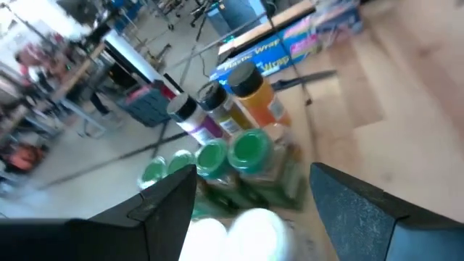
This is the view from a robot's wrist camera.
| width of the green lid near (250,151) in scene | 4.1 centimetres. |
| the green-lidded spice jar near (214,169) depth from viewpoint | 22.7 centimetres. |
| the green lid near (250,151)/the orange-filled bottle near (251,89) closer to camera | The green lid. |
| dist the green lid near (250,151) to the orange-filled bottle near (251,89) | 11.1 centimetres. |
